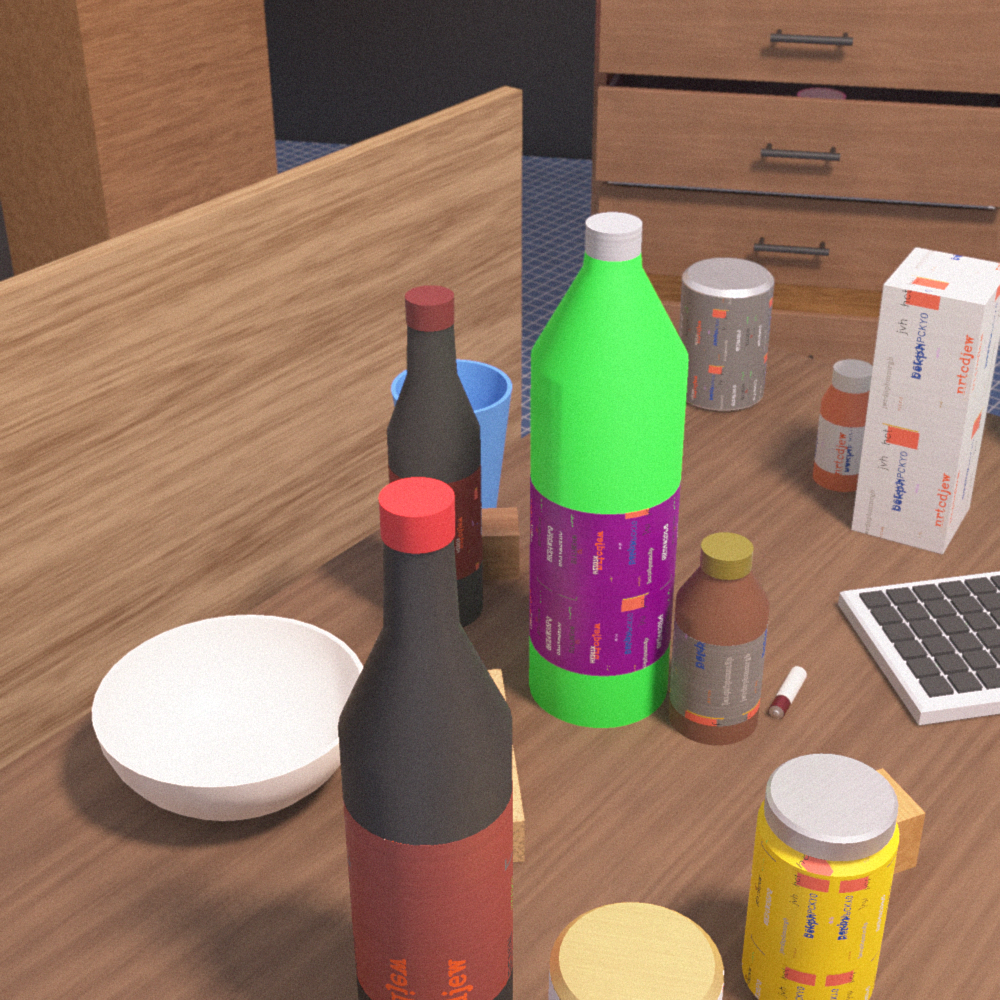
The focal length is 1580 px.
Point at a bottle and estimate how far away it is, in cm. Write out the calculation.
Location: (427, 778)
Opposite edges: (338, 738), (512, 738)
Span in the image = 512 - 338 = 174 px
True span ~ 7.4 cm
Depth = focal length * true span / span in the image = 1580 * 7.4 / 174 = 67.2 cm
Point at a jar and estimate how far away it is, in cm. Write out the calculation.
Location: (820, 880)
Opposite edges: (751, 872), (890, 887)
Span in the image = sqrt((890 - 751)**2 + (887 - 872)**2) = 140 px
True span ~ 6.5 cm
Depth = focal length * true span / span in the image = 1580 * 6.5 / 140 = 73.4 cm
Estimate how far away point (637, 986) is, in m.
0.659
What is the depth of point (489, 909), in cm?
71.0
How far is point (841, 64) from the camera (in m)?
2.104
